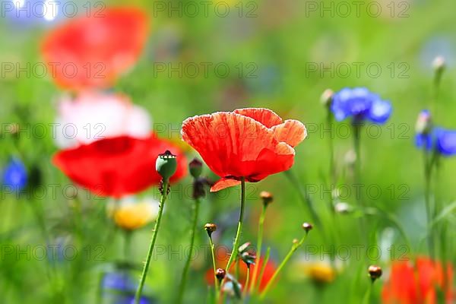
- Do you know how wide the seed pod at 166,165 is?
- About 1.0 centimetres.
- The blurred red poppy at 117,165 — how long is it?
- About 7.9 centimetres.
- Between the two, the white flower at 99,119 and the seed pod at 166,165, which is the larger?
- The white flower.
